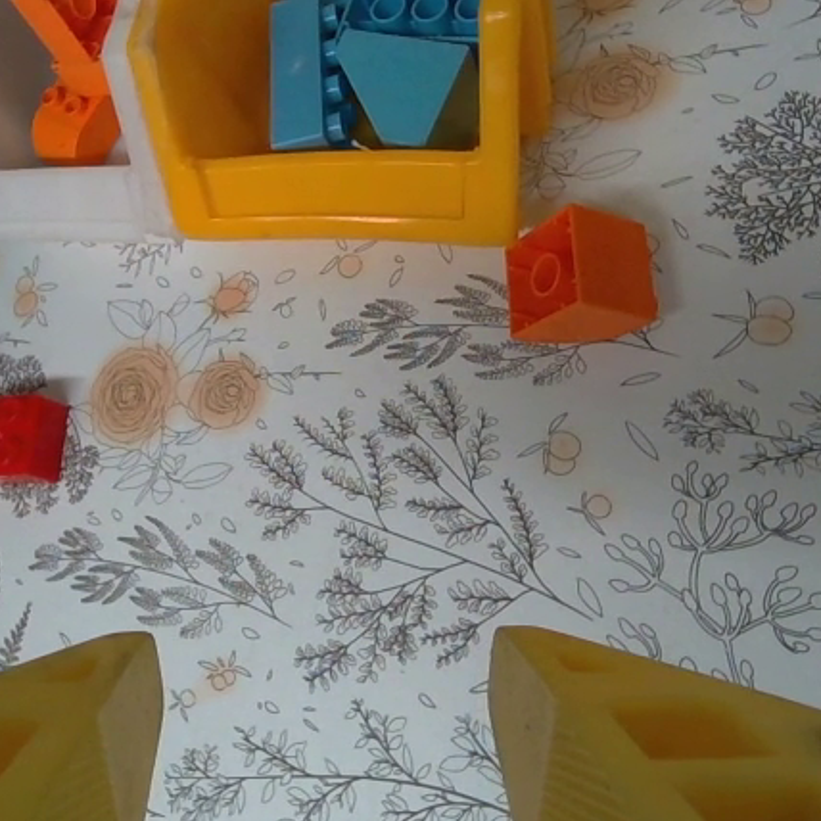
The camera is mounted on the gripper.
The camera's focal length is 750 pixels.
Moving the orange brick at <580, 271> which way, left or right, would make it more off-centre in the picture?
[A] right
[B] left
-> [A] right
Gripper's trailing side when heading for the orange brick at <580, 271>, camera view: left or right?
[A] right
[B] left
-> [B] left
